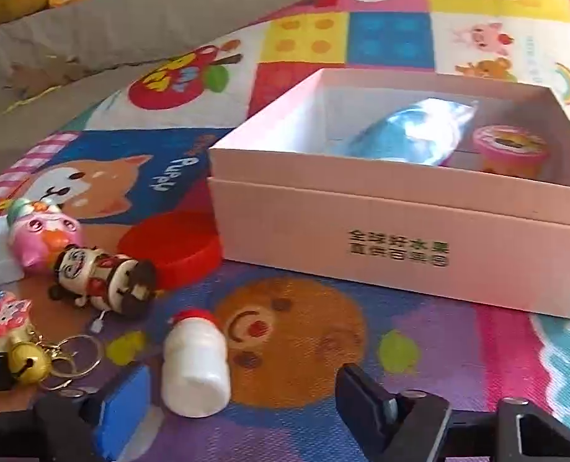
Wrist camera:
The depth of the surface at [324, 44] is 0.503 meters.
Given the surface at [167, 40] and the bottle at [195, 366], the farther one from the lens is the surface at [167, 40].
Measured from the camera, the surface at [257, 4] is 1.180 meters away.
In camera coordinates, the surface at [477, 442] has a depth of 0.081 meters.
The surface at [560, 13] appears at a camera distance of 0.460 meters.
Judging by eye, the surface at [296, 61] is 0.498 meters from the camera.
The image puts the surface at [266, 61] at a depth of 0.505 meters.
